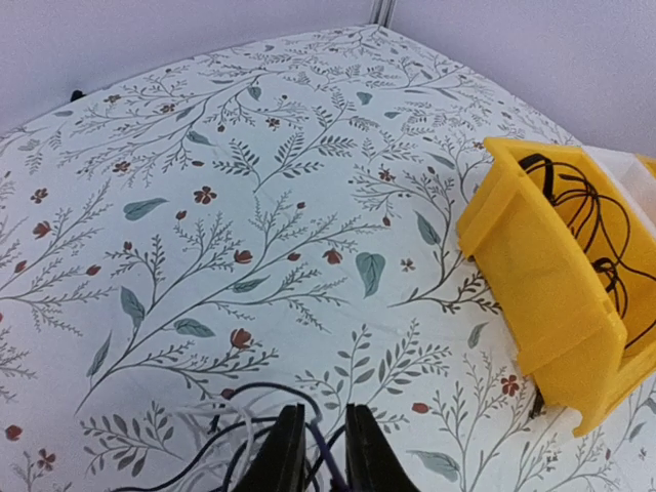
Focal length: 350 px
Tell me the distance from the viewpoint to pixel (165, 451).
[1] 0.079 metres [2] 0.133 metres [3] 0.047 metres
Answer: 2
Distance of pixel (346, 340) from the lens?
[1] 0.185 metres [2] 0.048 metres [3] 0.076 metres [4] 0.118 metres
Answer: 1
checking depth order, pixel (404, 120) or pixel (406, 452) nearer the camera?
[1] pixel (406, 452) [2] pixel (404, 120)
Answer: 1
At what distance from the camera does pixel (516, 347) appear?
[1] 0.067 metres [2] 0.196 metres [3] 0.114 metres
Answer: 2
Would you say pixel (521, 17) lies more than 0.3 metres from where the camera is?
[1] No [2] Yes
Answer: 2
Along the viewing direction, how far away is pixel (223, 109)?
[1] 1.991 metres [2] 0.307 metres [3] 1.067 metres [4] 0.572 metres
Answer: 2
